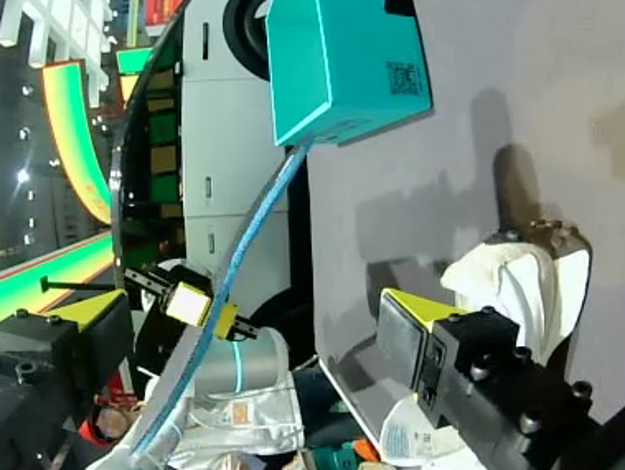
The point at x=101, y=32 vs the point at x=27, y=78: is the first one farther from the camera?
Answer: yes
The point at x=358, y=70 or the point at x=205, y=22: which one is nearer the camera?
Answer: the point at x=358, y=70
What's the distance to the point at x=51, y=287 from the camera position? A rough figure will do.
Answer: 5.5 m
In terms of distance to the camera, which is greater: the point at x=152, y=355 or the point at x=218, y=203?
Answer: the point at x=218, y=203
